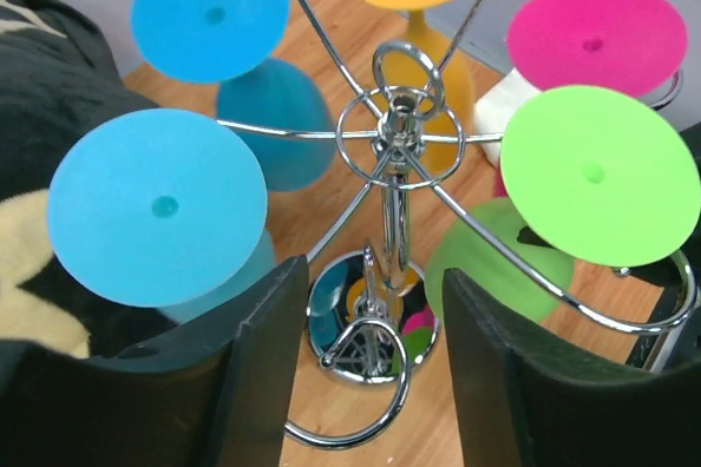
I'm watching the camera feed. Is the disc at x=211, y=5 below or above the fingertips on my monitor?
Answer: above
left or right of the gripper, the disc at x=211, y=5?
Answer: left
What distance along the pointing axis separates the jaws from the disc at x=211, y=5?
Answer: 5.2 inches
